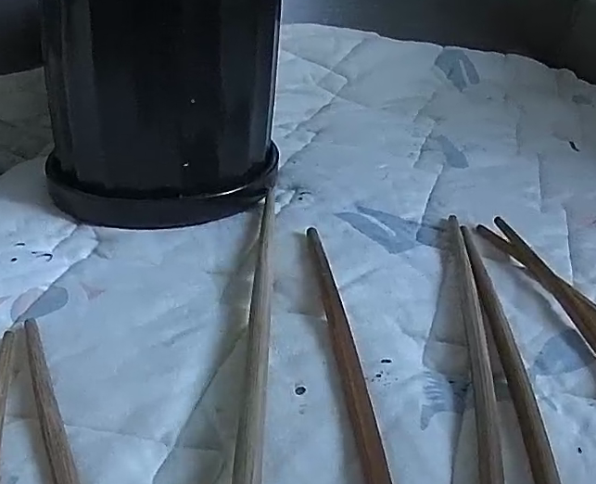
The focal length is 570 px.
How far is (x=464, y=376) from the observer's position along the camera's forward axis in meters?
0.179

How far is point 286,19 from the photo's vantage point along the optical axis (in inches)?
15.16

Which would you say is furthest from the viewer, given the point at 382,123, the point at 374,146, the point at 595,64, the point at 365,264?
the point at 595,64

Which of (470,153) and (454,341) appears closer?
(454,341)

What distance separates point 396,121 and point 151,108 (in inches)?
8.11

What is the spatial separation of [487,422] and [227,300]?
9.7 centimetres

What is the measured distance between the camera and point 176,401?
0.157m

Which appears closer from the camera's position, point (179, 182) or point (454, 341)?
point (454, 341)

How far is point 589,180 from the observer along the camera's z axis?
358mm

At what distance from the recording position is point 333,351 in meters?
0.181

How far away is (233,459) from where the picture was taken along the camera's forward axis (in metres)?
0.142

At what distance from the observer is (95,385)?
160mm

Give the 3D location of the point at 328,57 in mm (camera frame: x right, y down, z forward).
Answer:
(23, -134, 395)

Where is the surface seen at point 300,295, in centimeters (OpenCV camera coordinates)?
(0.1, 1.9, 20.6)

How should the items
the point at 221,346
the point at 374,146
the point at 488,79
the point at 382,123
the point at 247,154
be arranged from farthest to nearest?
the point at 488,79
the point at 382,123
the point at 374,146
the point at 247,154
the point at 221,346

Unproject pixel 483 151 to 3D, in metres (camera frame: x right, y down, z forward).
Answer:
(0.119, -0.064, 0.359)

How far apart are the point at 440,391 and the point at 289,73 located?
0.885 feet

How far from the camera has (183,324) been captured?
0.613ft

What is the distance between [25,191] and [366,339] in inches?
7.17

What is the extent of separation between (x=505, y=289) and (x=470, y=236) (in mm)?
37

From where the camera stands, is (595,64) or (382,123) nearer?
(382,123)

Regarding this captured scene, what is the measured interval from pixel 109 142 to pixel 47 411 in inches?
4.72

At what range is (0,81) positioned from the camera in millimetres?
279
